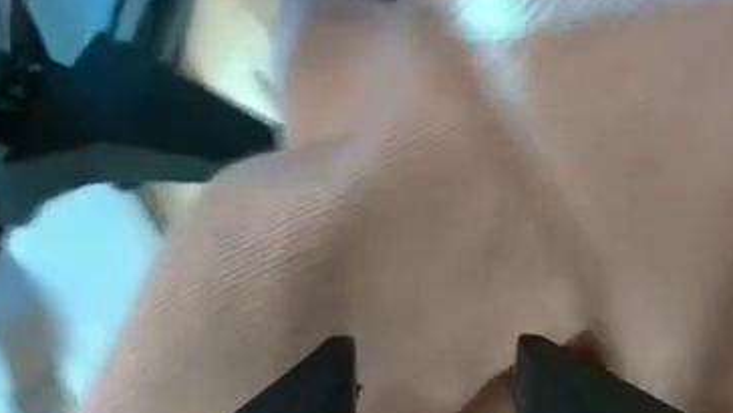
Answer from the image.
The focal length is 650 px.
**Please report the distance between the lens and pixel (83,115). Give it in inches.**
About 7.1 inches.

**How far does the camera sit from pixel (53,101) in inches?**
About 7.1 inches.

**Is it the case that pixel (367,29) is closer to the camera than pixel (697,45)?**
No.

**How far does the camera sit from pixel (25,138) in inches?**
About 6.7 inches.

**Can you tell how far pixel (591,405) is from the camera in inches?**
About 3.1 inches.

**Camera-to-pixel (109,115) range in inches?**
About 7.2 inches.

